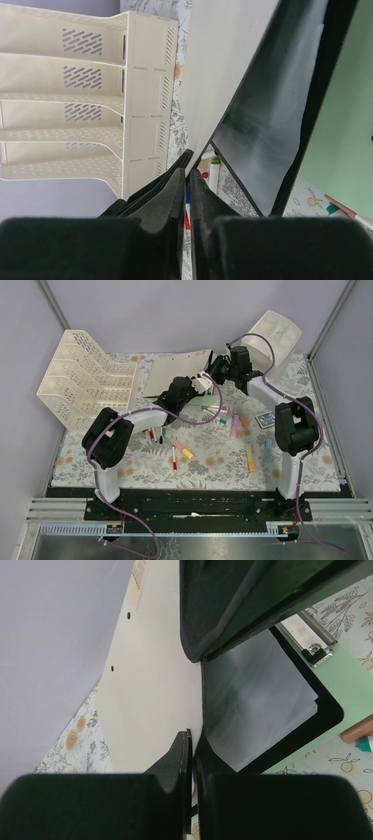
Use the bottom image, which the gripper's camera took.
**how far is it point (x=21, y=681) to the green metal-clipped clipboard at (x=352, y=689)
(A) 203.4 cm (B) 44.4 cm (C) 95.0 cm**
B

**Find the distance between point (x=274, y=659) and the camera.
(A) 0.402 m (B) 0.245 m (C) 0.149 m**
C

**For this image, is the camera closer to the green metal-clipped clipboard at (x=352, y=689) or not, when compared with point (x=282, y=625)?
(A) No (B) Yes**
B

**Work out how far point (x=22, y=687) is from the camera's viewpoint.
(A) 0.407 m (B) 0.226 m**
A

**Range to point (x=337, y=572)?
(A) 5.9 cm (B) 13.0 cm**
A

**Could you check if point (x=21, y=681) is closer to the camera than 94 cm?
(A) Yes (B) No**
A

